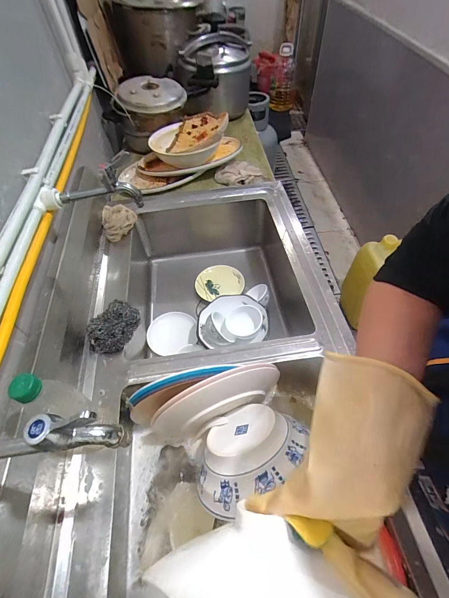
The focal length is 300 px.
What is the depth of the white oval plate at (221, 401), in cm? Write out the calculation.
Endpoints: (152, 433), (277, 368)
True size ≈ 26.4 cm
Size in pixels = √((277 - 152)² + (433 - 368)²) = 141 px
Depth = focal length · true size / size in pixels = 300 · 26.4 / 141 = 56.2 cm
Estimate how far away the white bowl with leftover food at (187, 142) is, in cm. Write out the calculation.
Endpoints: (148, 147), (228, 116)
True size ≈ 31.1 cm
Size in pixels = √((228 - 148)² + (147 - 116)²) = 86 px
Depth = focal length · true size / size in pixels = 300 · 31.1 / 86 = 108.5 cm
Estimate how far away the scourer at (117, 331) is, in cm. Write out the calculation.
Endpoints: (127, 302), (95, 353)
True size ≈ 12.6 cm
Size in pixels = √((127 - 95)² + (353 - 302)²) = 60 px
Depth = focal length · true size / size in pixels = 300 · 12.6 / 60 = 63.0 cm
